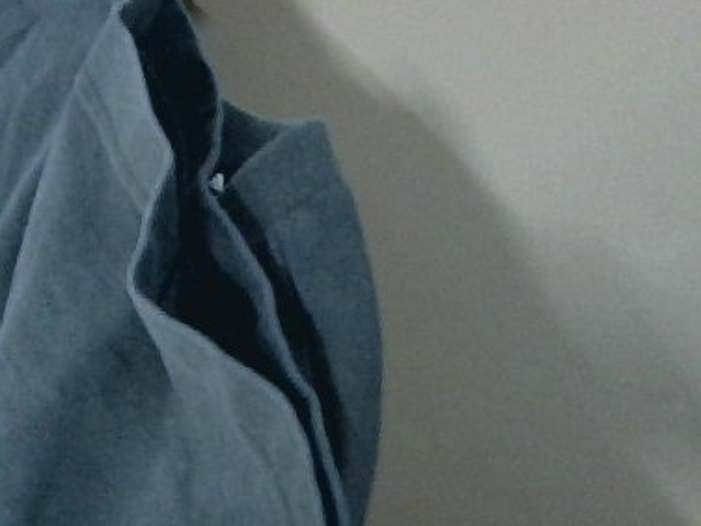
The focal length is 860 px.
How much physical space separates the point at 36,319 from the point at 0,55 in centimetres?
10.0

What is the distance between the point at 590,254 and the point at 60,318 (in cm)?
12.4

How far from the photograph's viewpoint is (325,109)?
23.5 cm

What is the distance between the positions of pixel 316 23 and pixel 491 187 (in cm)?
7.0

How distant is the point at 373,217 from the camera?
0.732 ft

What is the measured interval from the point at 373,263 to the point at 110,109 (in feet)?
0.247

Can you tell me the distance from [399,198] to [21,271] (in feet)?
0.318

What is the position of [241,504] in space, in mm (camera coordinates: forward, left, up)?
(156, 20, -44)

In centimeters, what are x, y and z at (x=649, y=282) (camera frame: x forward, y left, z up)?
(20.0, -6.6, -0.4)

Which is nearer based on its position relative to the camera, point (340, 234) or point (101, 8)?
point (340, 234)

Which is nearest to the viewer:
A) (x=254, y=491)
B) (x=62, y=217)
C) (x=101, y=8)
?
(x=254, y=491)

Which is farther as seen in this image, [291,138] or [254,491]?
[291,138]

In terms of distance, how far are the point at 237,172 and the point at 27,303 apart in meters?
0.066

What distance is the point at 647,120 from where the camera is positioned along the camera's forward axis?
211 millimetres

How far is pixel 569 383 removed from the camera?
19.8cm

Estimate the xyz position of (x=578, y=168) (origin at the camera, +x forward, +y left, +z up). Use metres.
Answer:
(0.213, -0.054, 0.022)

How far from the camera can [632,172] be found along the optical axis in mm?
209

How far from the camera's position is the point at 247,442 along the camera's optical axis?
151 millimetres

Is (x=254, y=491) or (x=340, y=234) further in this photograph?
(x=340, y=234)

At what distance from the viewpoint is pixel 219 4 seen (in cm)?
25.6

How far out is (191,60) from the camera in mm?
197

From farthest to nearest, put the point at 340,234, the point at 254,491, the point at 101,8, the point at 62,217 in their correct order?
1. the point at 101,8
2. the point at 62,217
3. the point at 340,234
4. the point at 254,491

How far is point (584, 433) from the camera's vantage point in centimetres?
19.4
